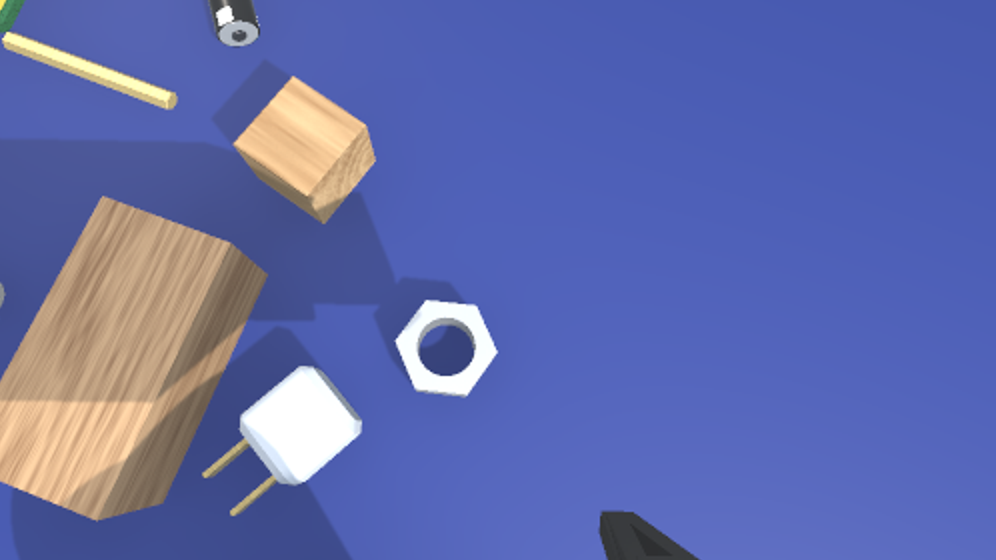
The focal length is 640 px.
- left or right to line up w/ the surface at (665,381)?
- Right.
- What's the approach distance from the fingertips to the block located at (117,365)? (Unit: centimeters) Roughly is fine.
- 5 cm.
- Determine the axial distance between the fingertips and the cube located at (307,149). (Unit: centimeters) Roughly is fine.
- 9 cm.
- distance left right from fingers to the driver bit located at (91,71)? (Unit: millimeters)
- Left 93 mm.
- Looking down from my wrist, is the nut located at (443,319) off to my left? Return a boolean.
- False
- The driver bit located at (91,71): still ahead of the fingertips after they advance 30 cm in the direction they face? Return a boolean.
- False
